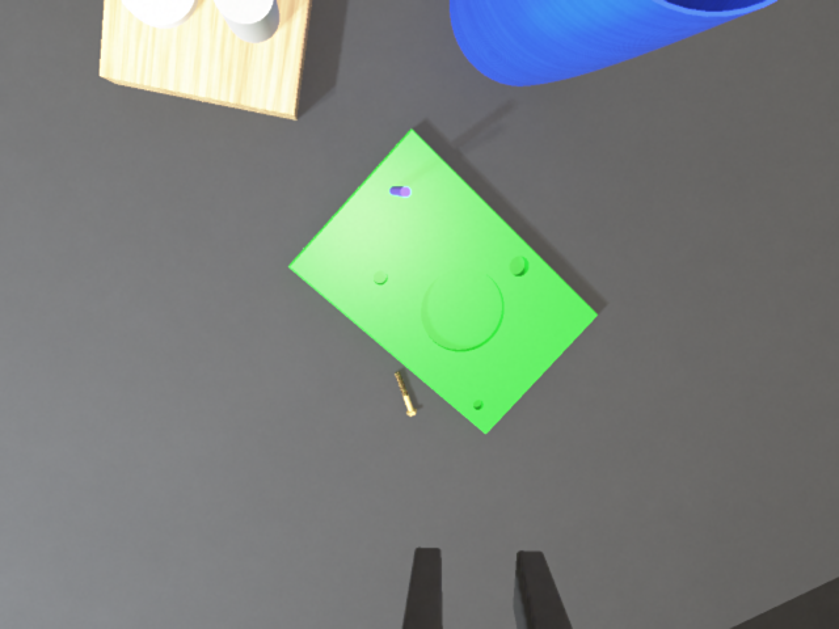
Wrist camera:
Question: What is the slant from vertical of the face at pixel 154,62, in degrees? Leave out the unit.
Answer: 90

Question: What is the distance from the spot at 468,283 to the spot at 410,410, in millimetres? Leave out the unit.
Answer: 72

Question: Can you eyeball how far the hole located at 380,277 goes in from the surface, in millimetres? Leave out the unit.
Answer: 5

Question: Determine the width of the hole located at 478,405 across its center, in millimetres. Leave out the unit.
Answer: 6

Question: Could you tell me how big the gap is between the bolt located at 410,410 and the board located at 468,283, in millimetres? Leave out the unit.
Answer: 5

